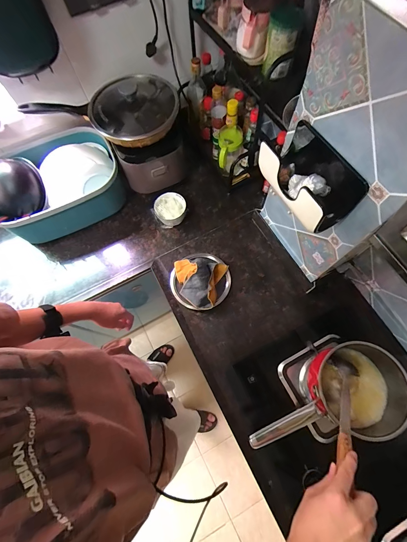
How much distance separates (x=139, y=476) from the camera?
1.185 ft

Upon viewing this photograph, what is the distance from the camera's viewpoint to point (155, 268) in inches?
33.66

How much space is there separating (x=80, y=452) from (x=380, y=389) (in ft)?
2.11

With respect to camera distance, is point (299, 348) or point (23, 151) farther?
point (23, 151)

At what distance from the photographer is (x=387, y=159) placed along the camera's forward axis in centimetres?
39.6

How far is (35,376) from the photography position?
0.30m

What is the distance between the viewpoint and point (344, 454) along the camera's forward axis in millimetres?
425

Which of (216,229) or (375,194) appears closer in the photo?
(375,194)

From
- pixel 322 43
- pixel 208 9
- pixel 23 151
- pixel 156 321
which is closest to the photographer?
pixel 322 43

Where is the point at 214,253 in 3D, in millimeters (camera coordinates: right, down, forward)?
(36, -58, 858)

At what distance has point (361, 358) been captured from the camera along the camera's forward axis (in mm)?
642

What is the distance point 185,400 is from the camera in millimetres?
1396

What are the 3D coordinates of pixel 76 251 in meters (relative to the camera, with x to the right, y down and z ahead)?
(-0.436, -0.068, 0.874)

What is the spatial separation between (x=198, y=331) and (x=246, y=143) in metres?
0.65

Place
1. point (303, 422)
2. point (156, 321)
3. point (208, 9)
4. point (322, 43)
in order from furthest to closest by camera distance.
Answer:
point (156, 321) > point (208, 9) > point (303, 422) > point (322, 43)

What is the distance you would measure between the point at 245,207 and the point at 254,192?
0.222 ft

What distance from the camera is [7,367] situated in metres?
0.28

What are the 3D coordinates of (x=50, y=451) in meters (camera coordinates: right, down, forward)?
(-0.166, 0.197, 0.276)

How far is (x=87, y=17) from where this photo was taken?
0.65 metres

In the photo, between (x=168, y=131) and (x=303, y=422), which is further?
(x=168, y=131)

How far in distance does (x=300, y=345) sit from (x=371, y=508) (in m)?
0.39

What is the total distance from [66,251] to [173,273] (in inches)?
14.98

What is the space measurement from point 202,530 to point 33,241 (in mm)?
1448
